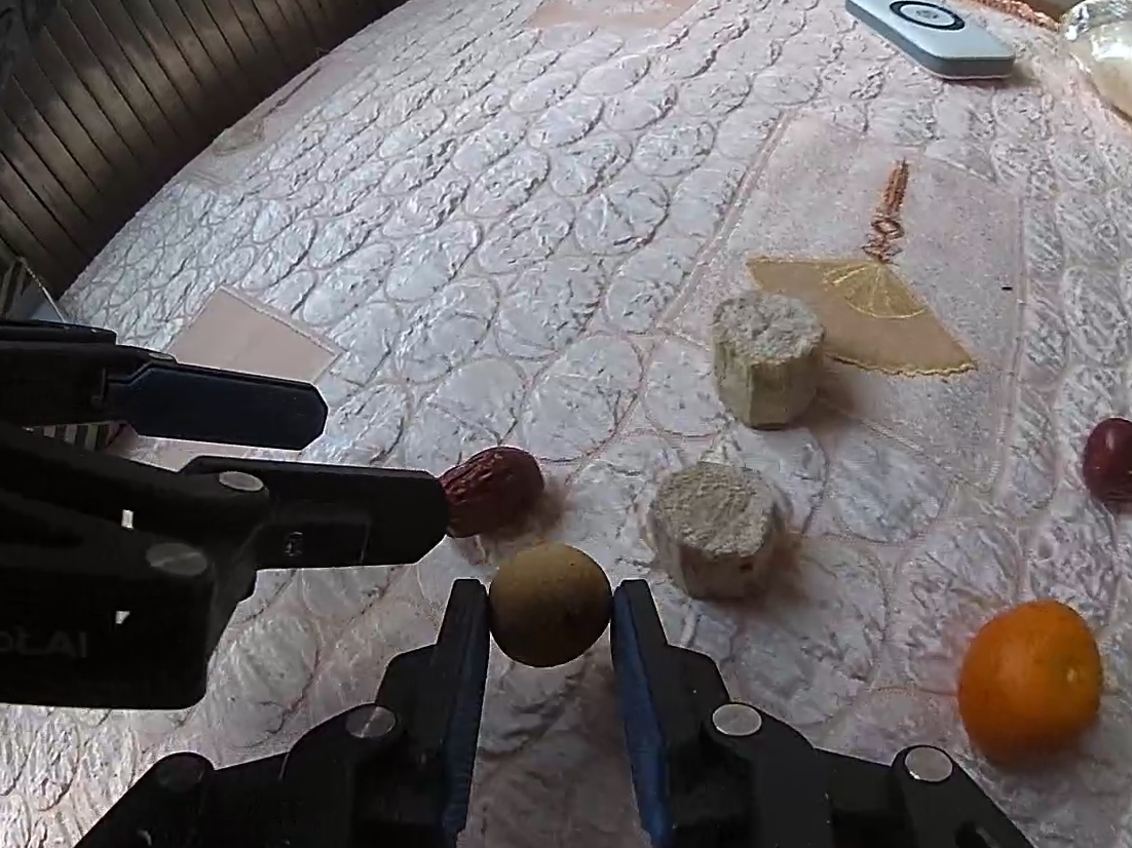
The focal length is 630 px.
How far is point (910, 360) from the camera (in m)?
0.154
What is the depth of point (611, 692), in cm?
13.3
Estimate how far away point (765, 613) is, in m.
0.133
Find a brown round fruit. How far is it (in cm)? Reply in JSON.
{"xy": [552, 593], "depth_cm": 11.2}
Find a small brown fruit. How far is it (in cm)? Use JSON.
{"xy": [494, 488], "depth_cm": 15.1}
